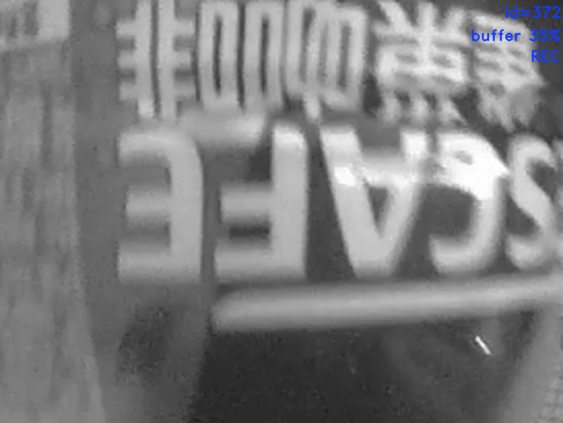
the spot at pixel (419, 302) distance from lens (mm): 57
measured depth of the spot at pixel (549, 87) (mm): 60
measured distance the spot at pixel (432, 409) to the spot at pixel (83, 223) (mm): 29
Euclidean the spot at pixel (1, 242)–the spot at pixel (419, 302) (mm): 32
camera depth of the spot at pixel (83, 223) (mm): 58
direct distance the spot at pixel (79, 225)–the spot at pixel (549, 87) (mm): 36
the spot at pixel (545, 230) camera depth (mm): 61
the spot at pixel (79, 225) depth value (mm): 58
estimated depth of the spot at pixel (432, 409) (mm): 59
